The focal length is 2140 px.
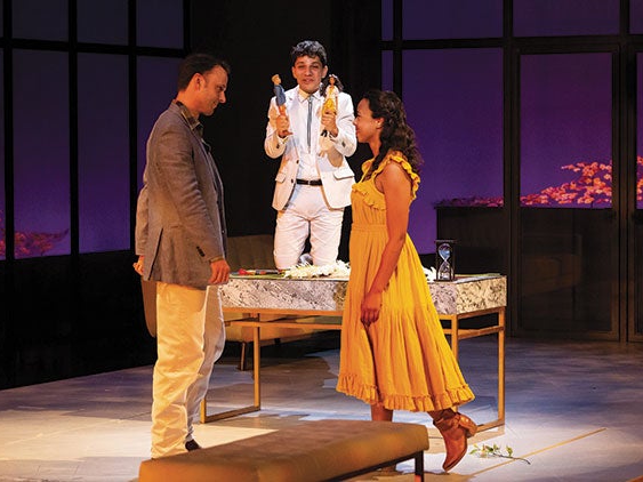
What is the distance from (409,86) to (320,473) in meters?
10.0

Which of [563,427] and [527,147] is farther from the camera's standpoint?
[527,147]

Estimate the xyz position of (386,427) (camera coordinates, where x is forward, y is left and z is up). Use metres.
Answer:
(7.45, -0.23, -0.65)

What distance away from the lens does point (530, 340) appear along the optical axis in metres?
15.9

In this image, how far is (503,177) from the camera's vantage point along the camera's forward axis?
1624 cm

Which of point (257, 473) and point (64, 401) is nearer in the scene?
point (257, 473)

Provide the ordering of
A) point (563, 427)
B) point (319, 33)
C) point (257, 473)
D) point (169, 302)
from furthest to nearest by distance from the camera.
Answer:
point (319, 33) → point (563, 427) → point (169, 302) → point (257, 473)

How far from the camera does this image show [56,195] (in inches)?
527

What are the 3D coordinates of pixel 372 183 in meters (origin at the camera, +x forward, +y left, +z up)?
(9.01, -0.22, 0.24)

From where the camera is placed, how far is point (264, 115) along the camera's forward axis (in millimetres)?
15222

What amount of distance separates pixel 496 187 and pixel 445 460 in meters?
7.37

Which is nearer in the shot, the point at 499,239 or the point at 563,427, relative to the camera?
the point at 563,427

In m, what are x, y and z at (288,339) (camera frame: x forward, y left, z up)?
(14.72, 0.23, -0.68)

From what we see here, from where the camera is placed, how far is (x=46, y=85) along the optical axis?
43.4 ft

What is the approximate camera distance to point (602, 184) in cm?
1582

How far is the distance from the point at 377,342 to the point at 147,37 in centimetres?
574

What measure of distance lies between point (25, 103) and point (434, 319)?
465 cm

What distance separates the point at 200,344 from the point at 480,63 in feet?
25.7

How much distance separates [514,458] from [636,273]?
21.0 feet

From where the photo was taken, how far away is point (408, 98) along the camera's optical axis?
1664 cm

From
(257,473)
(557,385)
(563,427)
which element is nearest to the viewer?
(257,473)

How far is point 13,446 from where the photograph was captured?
10.1 metres

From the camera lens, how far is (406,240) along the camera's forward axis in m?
9.13
